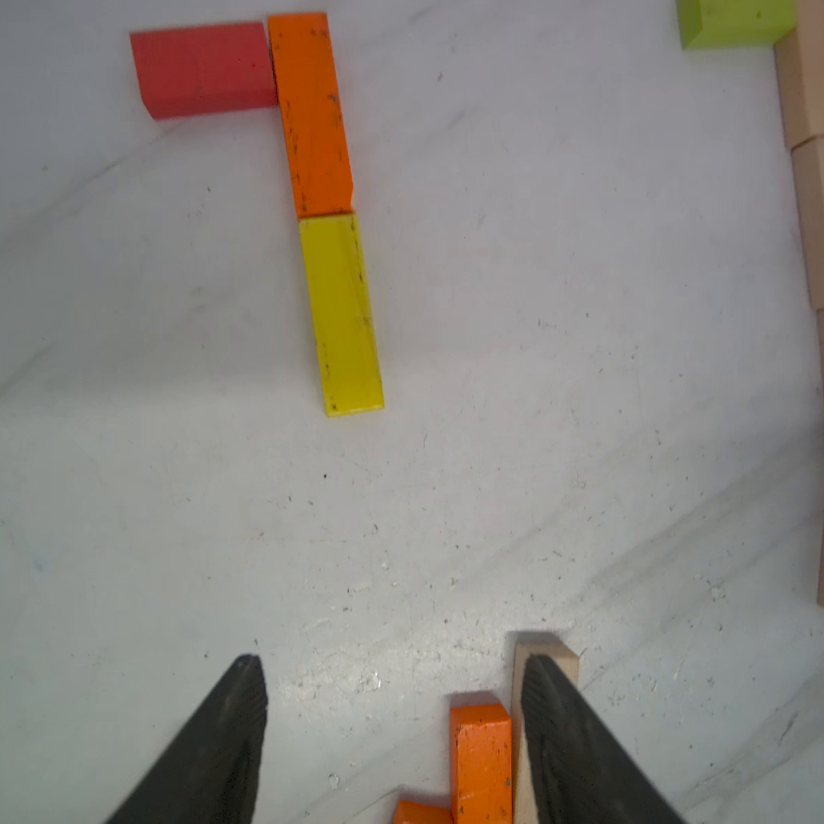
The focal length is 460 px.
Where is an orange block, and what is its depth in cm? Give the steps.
Location: (298, 32)
Edges: (282, 118), (341, 109)
Apparent size = √((341 − 282)² + (118 − 109)²) = 60 px
Actual size ≈ 2.7 cm
Depth = focal length × actual size / apparent size = 460 × 2.7 / 60 = 20.7 cm
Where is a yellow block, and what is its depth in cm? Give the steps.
Location: (329, 235)
Edges: (313, 318), (370, 310)
Apparent size = √((370 − 313)² + (318 − 310)²) = 58 px
Actual size ≈ 2.7 cm
Depth = focal length × actual size / apparent size = 460 × 2.7 / 58 = 21.4 cm
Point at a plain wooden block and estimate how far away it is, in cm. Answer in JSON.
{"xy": [810, 49], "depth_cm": 25.7}
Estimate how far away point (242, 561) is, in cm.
22.7
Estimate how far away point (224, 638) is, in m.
0.227
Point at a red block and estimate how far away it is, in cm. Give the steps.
Location: (206, 66)
Edges: (137, 76), (270, 61)
Apparent size = √((270 − 137)² + (76 − 61)²) = 134 px
Actual size ≈ 5.9 cm
Depth = focal length × actual size / apparent size = 460 × 5.9 / 134 = 20.3 cm
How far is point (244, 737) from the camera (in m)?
0.083
